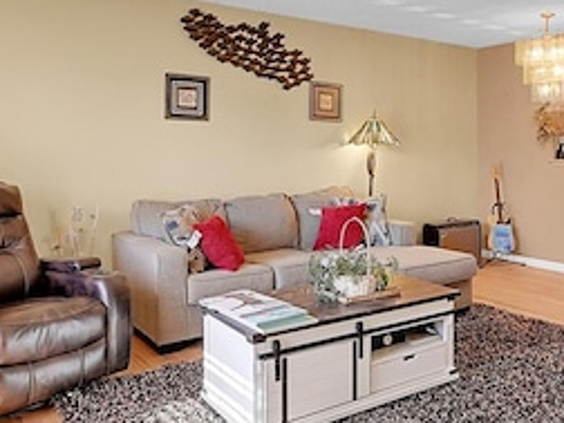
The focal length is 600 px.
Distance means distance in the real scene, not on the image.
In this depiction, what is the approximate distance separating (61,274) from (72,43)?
1.64m

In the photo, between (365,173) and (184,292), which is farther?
(365,173)

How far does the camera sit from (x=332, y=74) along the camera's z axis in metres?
5.35

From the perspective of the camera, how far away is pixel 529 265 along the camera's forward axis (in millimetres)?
6028

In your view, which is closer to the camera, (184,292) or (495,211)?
(184,292)

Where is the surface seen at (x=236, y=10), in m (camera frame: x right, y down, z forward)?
(-0.34, -1.64, 4.77)

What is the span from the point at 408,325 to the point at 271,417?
80cm

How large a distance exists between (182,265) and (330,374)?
52.3 inches

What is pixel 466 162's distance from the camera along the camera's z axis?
6463mm

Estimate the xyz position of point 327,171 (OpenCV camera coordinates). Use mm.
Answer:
(456, -385, 5457)

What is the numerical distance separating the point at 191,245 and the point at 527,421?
2.13 meters

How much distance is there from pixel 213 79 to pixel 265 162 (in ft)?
2.66

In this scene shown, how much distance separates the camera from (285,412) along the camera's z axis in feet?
8.63

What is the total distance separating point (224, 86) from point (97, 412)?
2706 millimetres

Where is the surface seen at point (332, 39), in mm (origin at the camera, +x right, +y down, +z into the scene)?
(489, -1587, 5332)

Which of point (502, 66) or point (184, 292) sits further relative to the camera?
point (502, 66)

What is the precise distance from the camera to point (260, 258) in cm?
418

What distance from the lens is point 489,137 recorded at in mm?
6387

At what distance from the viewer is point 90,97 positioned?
167 inches

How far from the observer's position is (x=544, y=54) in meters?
3.93

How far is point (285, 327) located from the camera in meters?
2.60
